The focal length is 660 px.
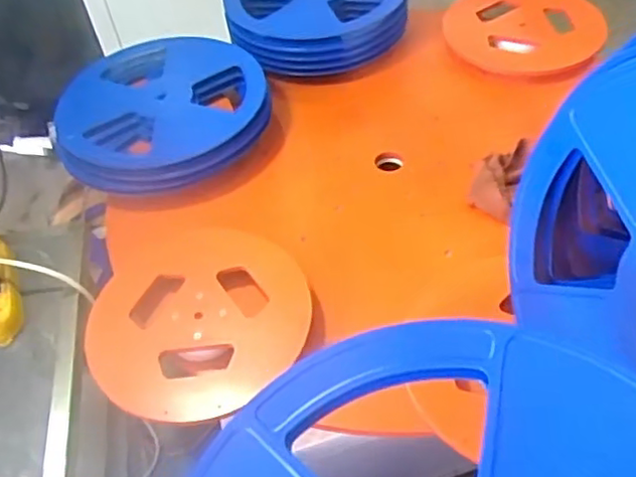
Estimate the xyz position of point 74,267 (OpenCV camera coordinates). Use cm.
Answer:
(-38.2, 4.5, 103.6)

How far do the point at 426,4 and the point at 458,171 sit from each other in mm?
676

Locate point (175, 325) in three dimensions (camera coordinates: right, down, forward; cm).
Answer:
(-17.3, 10.6, 80.3)

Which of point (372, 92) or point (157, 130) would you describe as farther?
point (372, 92)

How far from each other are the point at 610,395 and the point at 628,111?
7.97 inches

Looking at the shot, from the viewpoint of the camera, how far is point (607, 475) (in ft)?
1.14

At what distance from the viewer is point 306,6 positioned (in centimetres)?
116.0

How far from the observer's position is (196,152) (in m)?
0.98

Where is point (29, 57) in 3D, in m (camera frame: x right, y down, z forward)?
(-0.861, -0.539, 1.968)

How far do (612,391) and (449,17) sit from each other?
96.6 centimetres

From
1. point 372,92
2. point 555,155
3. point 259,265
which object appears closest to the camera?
point 555,155

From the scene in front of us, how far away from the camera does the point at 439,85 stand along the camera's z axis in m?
1.12

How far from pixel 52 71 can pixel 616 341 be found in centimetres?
196.5

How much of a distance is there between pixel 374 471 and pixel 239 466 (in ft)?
2.25

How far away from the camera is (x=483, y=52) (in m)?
1.14

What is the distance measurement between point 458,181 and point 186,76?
46.5cm

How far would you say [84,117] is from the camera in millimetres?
1001

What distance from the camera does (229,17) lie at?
1172 mm

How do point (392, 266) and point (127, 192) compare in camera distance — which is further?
point (127, 192)

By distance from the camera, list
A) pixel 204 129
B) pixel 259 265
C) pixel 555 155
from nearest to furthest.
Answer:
pixel 555 155
pixel 259 265
pixel 204 129

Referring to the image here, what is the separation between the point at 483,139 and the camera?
3.516 ft

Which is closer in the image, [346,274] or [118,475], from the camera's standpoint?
[346,274]

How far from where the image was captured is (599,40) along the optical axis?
108.3 cm
